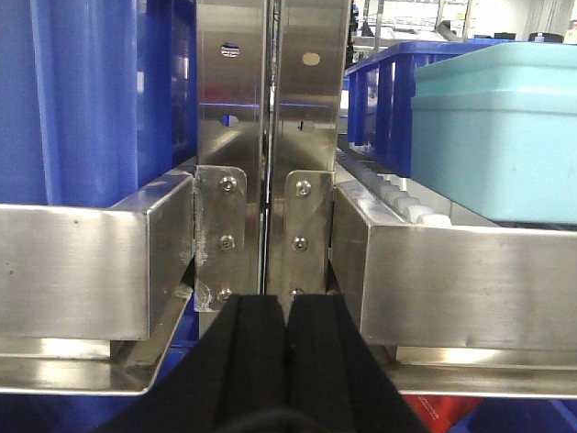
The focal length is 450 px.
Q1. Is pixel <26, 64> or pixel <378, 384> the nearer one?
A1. Pixel <378, 384>.

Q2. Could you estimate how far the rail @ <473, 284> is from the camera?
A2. 24.4 centimeters.

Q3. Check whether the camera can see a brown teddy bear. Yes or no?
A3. No.

